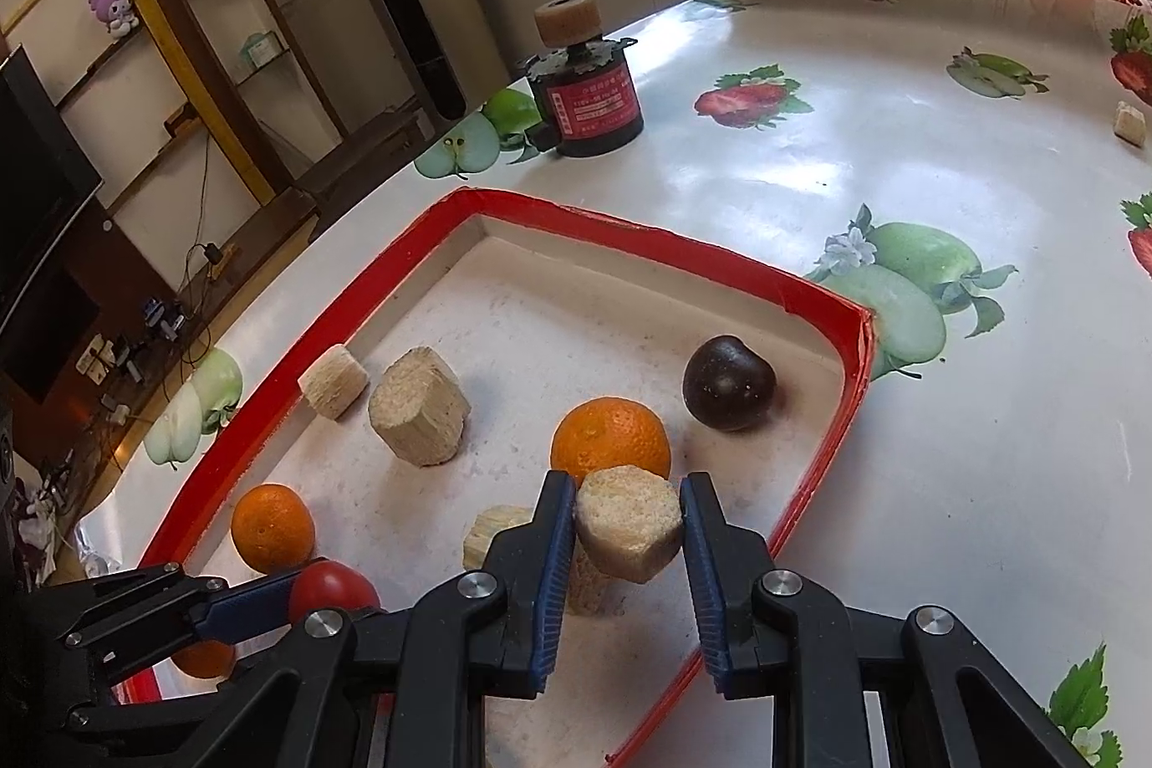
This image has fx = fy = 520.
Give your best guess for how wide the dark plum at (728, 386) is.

approx. 2.9 cm

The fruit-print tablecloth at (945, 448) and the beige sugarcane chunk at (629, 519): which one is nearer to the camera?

the beige sugarcane chunk

